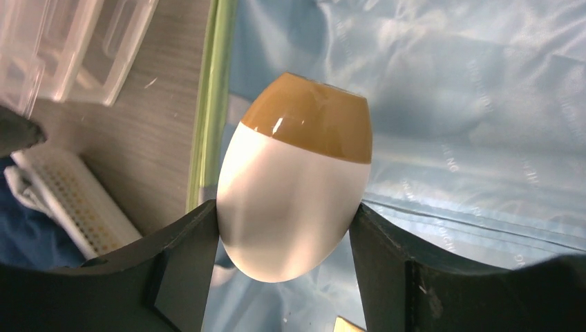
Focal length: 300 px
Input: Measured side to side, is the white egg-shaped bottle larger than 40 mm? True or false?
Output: True.
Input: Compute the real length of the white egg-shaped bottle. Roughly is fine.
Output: 91 mm.
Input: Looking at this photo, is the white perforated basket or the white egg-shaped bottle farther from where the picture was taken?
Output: The white perforated basket.
